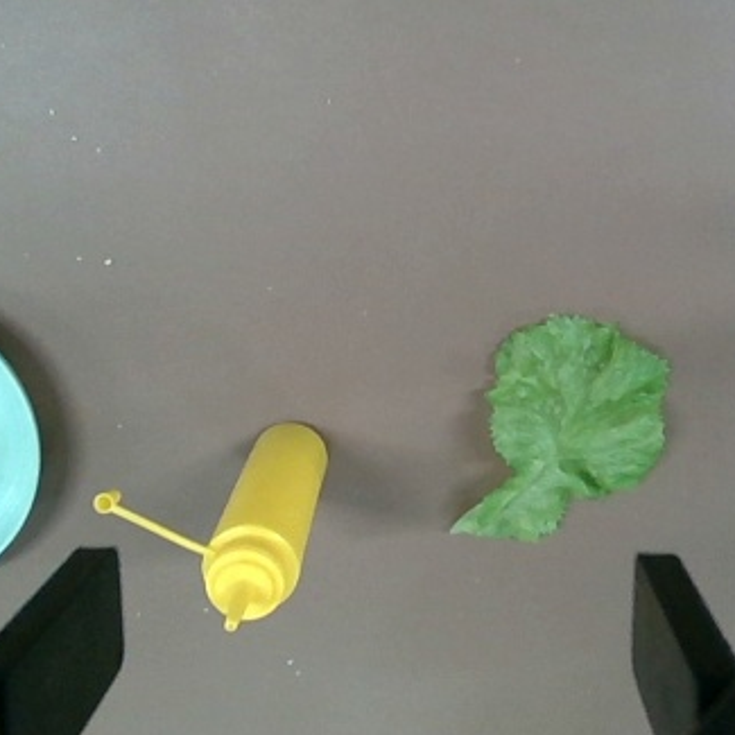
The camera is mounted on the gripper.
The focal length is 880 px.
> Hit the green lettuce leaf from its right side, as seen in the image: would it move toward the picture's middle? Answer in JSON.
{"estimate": "yes"}
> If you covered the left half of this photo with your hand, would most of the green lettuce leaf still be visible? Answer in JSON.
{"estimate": "yes"}
